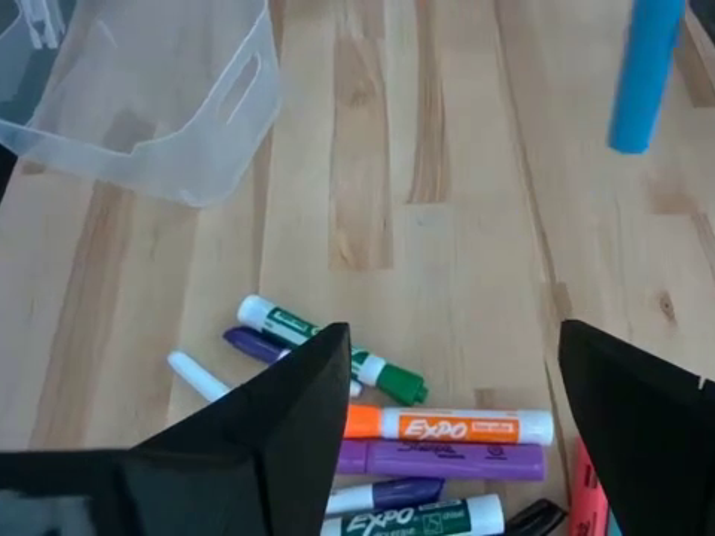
> If a laser pointer's dot moved from the blue marker near (656, 69) to the green-capped white marker near (262, 314) on a screen displaying this picture, would it travel left or right?
Options: right | left
left
> Which way would a fan aimed from the red marker near (590, 501) at the orange-capped white-barrelled marker near (374, 423) push the air, left or right as seen by the camera?
Options: left | right
left
> If objects are stored in an array ordered by image column, with index 0 at the left, which gets index 0: the green-capped white marker near (262, 314) or the blue marker near (656, 69)?
Options: the green-capped white marker | the blue marker
the green-capped white marker
> Moving straight from the camera at a steady speed, which of the blue marker near (656, 69) or the green-capped white marker near (262, 314) would be reached sooner?
Options: the green-capped white marker | the blue marker
the blue marker
> To crop the orange-capped white-barrelled marker near (374, 423) out of this picture while leaving the red marker near (590, 501) in, which edge, right or left, should the crop come from?
Options: left | right
left
